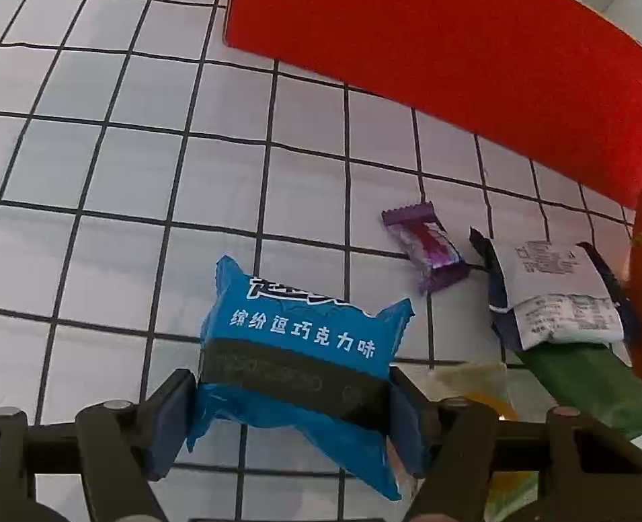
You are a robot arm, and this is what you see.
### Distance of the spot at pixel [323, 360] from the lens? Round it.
5 inches

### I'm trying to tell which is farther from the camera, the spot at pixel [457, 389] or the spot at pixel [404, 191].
the spot at pixel [404, 191]

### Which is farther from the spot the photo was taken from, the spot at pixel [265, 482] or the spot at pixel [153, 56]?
the spot at pixel [153, 56]

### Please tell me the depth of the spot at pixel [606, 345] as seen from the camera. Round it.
8 inches

